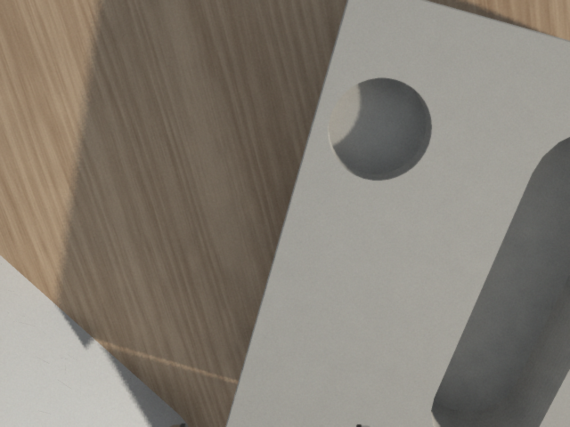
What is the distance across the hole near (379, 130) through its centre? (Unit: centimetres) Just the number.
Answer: 4
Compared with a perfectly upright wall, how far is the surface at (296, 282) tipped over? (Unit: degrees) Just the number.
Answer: 90
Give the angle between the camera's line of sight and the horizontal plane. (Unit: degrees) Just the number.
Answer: 72
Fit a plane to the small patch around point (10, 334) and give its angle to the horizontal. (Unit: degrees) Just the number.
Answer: 90
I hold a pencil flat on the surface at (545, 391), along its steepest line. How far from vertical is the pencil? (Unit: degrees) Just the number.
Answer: 0
